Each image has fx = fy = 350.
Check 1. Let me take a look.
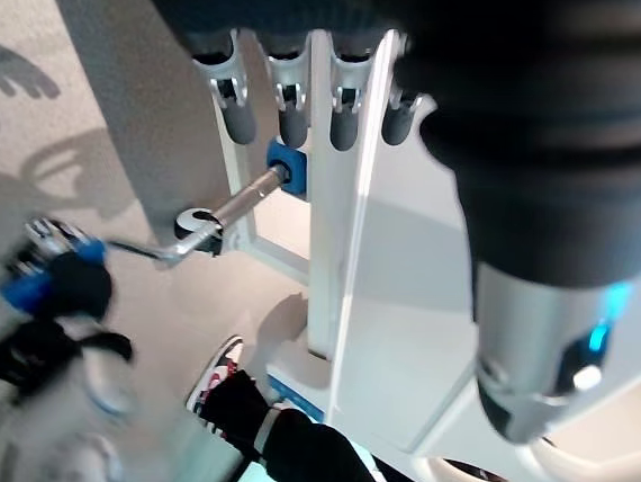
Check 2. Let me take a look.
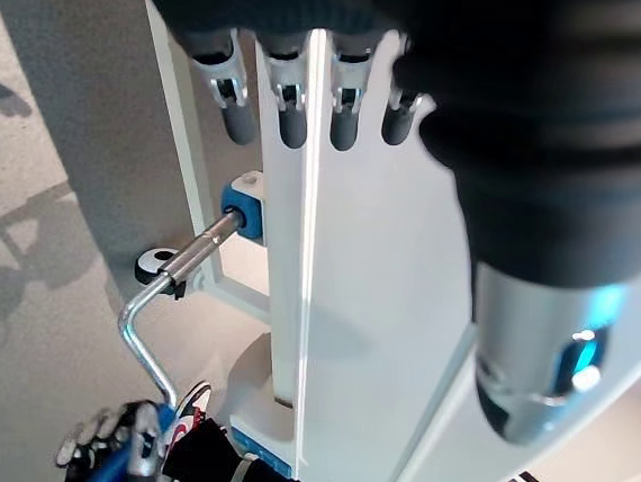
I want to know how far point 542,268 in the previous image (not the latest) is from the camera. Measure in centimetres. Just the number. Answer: 5.4
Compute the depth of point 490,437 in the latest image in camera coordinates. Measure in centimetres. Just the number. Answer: 15.7
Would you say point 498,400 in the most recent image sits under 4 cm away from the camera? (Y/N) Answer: N.
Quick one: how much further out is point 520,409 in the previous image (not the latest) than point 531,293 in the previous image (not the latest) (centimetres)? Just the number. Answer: 3.0
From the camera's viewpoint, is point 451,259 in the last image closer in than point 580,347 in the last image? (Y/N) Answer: N.
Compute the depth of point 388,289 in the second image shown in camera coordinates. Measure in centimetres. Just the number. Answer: 14.6
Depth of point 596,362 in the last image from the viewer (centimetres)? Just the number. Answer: 7.0
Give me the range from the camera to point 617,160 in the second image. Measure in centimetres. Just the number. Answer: 4.4
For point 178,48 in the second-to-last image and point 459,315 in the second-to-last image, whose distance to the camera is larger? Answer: point 178,48 in the second-to-last image
